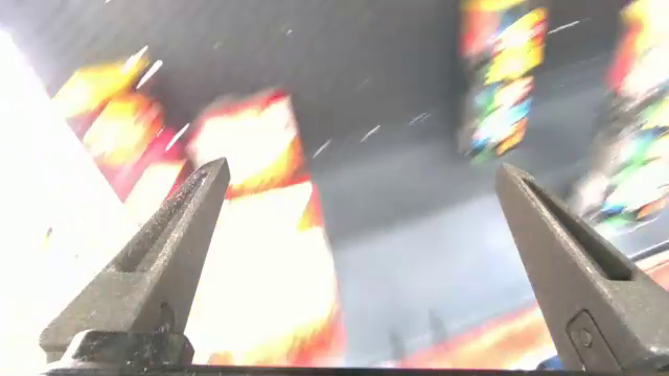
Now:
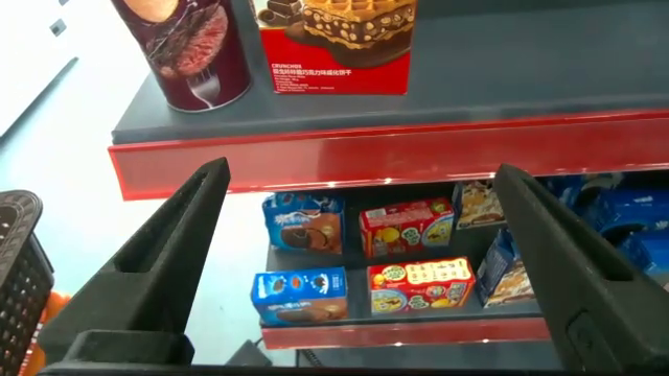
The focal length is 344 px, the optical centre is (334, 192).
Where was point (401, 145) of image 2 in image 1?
out of view
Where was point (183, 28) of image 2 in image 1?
out of view
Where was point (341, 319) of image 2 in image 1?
out of view
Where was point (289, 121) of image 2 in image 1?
out of view
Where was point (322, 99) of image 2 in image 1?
out of view
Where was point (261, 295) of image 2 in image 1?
out of view
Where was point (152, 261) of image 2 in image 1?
on the gripper
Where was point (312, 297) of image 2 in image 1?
out of view
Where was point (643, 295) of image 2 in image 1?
on the gripper
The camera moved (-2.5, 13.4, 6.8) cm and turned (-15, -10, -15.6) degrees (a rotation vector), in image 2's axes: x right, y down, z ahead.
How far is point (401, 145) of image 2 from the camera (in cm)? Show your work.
In image 1: out of view, so can't triangulate
Depth by eye ≈ 21.5 cm
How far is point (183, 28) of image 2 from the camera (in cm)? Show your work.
In image 1: out of view, so can't triangulate
Depth by eye ≈ 19.3 cm
